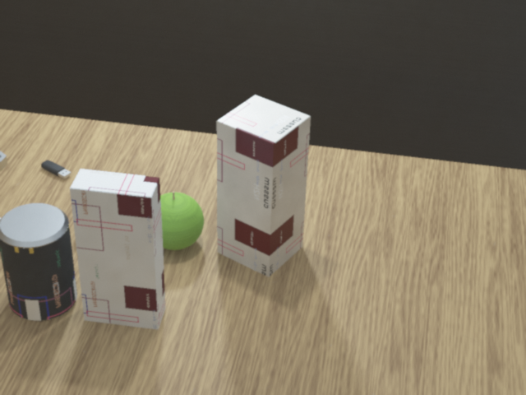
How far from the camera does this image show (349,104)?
5.216 feet

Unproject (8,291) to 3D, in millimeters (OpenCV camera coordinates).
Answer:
(-273, 101, 1061)

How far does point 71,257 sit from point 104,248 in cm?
6.9

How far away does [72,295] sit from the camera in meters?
1.078

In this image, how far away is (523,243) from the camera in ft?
3.940

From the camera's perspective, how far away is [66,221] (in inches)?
40.80

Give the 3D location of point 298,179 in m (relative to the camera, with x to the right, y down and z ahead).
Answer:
(0.040, -0.020, 1.110)

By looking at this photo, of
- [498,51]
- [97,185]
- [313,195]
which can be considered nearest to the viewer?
[97,185]

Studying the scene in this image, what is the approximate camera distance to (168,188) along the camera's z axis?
127.6cm

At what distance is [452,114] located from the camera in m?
1.569

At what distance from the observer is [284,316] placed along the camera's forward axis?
1.086 meters

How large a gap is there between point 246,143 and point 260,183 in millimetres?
48

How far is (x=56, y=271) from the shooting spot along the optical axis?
1.036 metres

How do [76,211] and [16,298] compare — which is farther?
[16,298]

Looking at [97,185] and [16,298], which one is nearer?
[97,185]

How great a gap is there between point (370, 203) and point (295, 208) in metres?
0.163

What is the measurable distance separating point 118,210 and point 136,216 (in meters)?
0.018
